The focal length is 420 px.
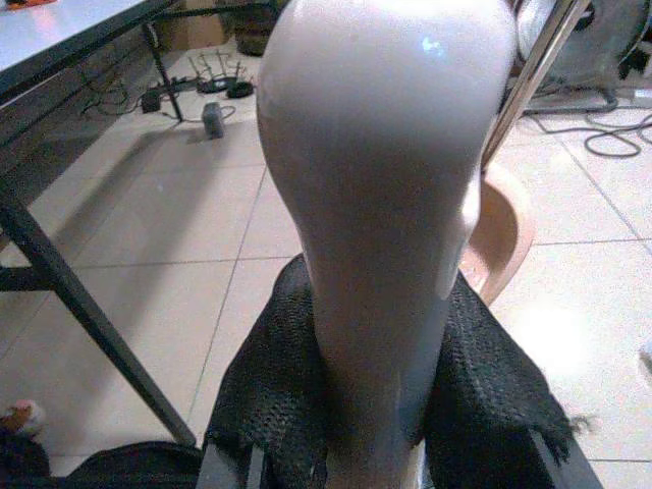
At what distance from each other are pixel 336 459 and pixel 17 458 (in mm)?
959

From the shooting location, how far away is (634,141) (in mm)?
1370

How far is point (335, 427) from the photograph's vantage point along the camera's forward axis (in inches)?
2.66

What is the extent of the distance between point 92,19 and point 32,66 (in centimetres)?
16.4

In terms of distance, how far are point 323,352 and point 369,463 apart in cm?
2.4

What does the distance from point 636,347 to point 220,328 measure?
0.882 metres

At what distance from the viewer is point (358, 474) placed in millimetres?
72

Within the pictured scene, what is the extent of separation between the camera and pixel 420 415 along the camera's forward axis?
0.213 ft

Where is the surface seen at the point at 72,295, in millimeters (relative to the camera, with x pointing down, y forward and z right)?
(65, 536, -333)

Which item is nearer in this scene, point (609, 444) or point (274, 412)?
point (274, 412)

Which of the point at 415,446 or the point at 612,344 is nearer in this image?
the point at 415,446

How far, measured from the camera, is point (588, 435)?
2.364 ft

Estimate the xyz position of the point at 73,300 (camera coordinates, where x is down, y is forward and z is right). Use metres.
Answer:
(0.070, 0.539, -0.334)

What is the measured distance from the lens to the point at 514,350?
6.2 centimetres

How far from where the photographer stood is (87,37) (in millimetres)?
536

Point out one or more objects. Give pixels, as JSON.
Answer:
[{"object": "pale broom handle", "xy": [386, 184]}]

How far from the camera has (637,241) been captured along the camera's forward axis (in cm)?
103.5

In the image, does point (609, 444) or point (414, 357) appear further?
point (609, 444)
